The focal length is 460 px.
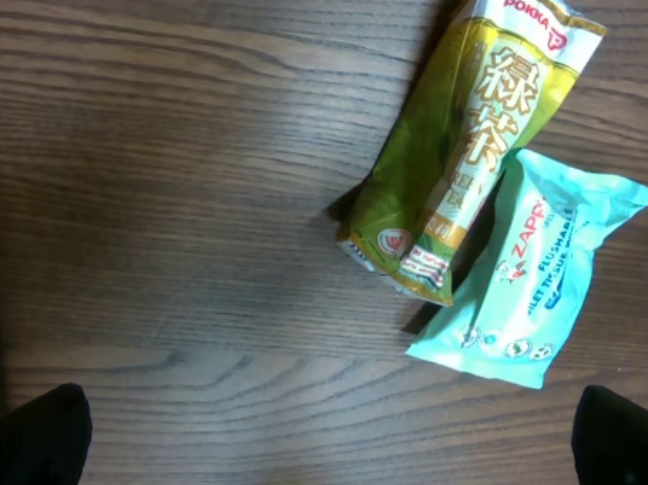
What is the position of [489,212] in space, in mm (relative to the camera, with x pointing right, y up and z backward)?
(86, 16, -241)

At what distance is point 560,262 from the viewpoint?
0.220m

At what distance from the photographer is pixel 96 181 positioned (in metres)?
0.220

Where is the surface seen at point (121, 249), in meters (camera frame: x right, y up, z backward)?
(-0.101, -0.004, -0.230)

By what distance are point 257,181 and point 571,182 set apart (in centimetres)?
15.2

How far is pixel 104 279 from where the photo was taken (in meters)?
0.233

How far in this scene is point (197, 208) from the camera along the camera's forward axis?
22.8 centimetres

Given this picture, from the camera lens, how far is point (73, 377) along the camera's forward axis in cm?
24.6

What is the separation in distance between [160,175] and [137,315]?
0.245ft

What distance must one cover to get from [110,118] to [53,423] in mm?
166

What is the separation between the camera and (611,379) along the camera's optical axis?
0.930 feet

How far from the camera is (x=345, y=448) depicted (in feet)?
0.909

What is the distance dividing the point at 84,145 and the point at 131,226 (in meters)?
0.043

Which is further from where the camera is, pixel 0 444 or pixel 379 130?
pixel 379 130

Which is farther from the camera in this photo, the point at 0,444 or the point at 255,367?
the point at 255,367

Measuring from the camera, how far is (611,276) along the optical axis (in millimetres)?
263

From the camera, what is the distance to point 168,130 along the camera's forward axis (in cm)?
21.7

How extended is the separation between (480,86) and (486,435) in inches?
8.49

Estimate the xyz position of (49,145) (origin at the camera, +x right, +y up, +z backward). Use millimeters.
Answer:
(-127, 45, -213)

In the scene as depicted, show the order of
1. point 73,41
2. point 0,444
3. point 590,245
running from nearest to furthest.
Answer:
point 0,444
point 73,41
point 590,245

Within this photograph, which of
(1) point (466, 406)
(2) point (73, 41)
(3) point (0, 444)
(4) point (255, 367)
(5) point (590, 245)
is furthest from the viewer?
(1) point (466, 406)

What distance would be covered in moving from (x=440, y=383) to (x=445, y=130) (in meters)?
0.154

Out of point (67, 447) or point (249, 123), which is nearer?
point (67, 447)
